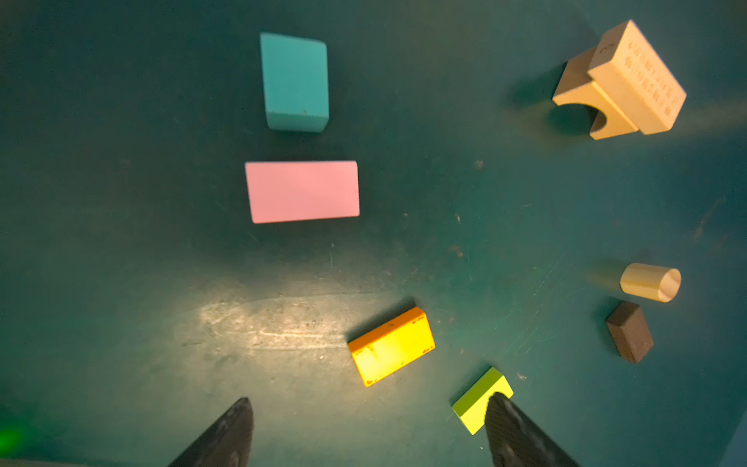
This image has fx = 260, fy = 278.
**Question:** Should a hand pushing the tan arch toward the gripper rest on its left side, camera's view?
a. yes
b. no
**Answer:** b. no

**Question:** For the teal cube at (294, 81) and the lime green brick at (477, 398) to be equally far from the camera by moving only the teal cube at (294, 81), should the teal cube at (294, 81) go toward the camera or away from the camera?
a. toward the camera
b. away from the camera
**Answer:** b. away from the camera

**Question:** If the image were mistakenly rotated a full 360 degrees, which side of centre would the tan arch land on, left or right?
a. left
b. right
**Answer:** b. right

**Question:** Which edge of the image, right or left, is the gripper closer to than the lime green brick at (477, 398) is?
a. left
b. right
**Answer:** a. left

